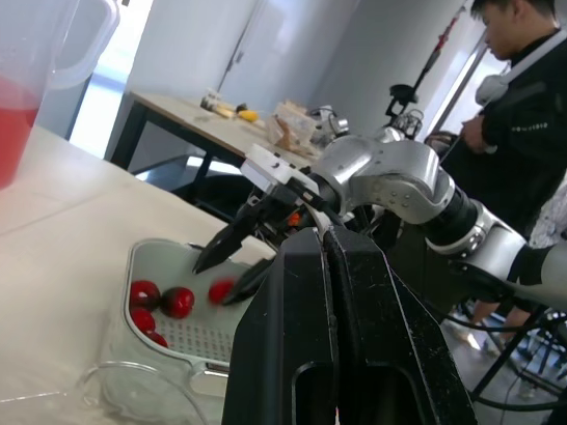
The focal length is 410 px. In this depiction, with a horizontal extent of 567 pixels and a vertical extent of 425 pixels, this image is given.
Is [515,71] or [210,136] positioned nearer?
[515,71]

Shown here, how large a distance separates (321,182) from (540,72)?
880mm

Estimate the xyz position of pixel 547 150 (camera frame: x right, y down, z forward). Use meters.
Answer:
(0.604, -0.141, 0.922)

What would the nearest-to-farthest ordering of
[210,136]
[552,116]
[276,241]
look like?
1. [276,241]
2. [552,116]
3. [210,136]

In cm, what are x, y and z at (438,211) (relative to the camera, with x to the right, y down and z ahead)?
(14.2, 0.0, 37.3)

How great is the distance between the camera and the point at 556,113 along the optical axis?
0.912 m

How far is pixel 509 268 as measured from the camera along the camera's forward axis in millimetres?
394

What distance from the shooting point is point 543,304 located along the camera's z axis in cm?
38.7

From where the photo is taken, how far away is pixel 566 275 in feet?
1.174

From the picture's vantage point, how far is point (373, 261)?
0.239 feet

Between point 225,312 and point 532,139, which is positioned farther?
point 532,139

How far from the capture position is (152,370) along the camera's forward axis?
26.0 centimetres

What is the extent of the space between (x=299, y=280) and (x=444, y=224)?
35.2 cm

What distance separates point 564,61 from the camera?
93.2 centimetres

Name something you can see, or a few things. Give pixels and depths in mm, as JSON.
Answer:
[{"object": "person", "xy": [543, 95], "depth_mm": 922}]

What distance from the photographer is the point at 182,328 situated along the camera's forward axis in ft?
1.197

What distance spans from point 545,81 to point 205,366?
1.025 metres

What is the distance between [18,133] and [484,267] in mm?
516
